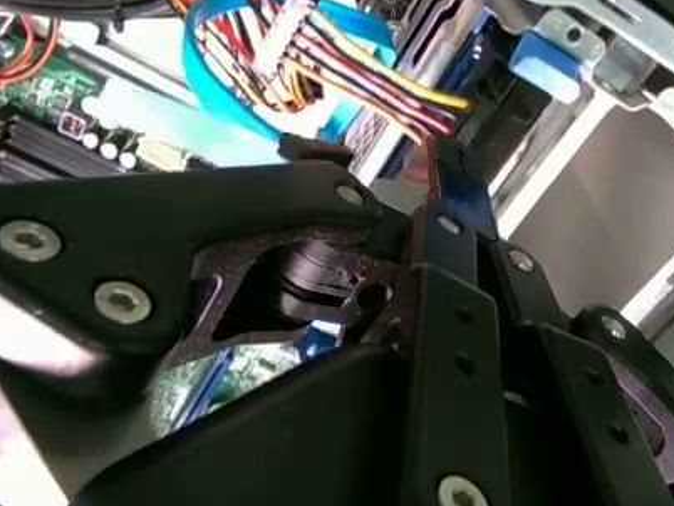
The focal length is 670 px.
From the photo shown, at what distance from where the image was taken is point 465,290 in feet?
0.326

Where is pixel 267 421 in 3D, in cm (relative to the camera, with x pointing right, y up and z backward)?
(-0.7, -1.8, -7.4)

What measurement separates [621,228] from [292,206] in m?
0.167

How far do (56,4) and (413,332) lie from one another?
0.207 meters

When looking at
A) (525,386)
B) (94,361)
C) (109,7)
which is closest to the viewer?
(94,361)

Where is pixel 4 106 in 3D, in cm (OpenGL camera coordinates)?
(-15.2, 6.8, -31.5)

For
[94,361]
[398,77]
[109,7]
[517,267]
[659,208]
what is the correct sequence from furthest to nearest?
[109,7]
[659,208]
[398,77]
[517,267]
[94,361]

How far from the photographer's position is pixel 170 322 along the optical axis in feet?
0.244

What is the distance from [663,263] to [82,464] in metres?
0.150

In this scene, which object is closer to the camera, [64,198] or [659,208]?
[64,198]

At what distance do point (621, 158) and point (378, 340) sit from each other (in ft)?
0.626

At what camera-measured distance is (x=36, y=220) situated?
0.078m

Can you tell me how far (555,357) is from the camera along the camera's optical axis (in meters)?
0.094

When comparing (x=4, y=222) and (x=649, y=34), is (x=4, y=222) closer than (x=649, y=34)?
Yes

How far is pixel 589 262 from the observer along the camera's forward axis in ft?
0.791

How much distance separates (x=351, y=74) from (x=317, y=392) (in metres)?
0.094

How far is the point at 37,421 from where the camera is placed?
7.0 cm

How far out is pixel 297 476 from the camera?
7.0 cm

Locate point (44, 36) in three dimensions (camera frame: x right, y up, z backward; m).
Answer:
(-0.130, 0.097, -0.304)

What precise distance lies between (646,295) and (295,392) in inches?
4.97

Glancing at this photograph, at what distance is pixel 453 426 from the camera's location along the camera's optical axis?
0.073 metres

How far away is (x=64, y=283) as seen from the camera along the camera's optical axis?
72 mm

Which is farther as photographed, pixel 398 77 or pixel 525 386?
pixel 398 77
